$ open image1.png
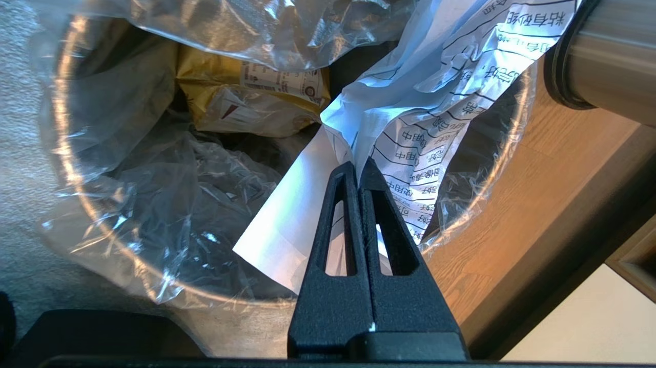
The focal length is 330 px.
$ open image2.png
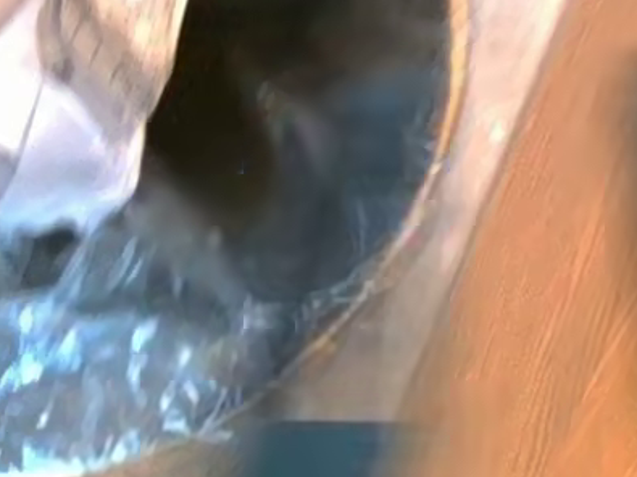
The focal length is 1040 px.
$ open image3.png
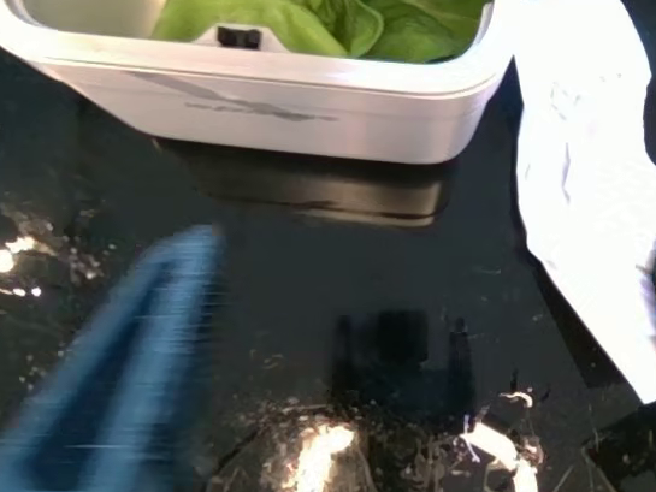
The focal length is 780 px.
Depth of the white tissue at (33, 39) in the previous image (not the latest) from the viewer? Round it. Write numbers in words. thirty-two centimetres
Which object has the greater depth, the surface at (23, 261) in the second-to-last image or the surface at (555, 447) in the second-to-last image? the surface at (555, 447) in the second-to-last image
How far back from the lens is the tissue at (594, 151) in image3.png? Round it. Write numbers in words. twenty-eight centimetres
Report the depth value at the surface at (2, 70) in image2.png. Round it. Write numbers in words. thirty-two centimetres
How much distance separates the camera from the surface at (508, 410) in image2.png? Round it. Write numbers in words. seventy centimetres
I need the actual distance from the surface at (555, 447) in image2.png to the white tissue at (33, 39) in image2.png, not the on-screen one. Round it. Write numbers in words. fifty-three centimetres
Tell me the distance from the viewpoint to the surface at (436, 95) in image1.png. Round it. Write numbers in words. thirteen centimetres
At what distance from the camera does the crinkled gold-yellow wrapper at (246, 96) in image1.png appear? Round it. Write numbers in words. twenty-five centimetres
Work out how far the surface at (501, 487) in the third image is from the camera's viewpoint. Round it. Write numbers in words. twenty-nine centimetres
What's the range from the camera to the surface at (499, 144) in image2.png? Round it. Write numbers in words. sixty centimetres
